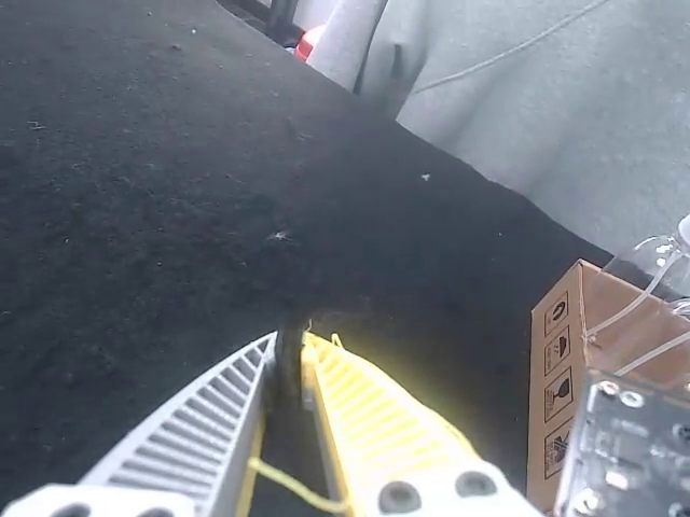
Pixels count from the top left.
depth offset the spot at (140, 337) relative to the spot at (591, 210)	-419 mm
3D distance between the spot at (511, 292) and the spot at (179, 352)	214 mm
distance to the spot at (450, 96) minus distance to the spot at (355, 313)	361 mm
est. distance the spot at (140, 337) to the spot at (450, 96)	527 mm
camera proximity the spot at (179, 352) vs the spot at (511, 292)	The spot at (179, 352)
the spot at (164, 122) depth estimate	310 mm
